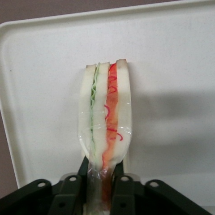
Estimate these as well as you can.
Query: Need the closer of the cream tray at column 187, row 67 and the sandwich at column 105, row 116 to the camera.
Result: The sandwich
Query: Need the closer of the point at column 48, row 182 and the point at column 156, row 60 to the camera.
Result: The point at column 48, row 182
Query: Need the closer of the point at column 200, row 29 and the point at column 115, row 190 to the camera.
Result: The point at column 115, row 190
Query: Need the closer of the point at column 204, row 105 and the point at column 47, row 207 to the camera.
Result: The point at column 47, row 207
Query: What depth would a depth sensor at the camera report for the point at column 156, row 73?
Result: About 19.7 centimetres
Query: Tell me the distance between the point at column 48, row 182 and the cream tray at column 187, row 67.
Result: About 17.7 centimetres
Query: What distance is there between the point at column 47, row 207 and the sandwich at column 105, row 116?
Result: About 7.5 centimetres
